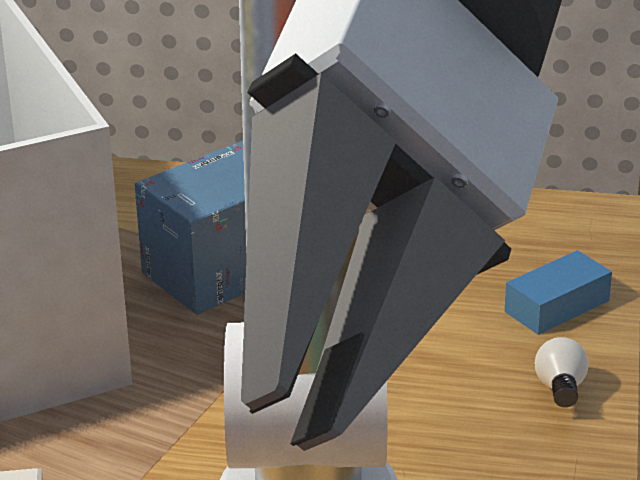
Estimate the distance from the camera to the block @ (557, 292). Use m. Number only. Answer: 1.023
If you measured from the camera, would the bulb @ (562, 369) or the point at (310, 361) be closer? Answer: point at (310, 361)
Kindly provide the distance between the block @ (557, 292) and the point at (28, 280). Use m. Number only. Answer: 0.316
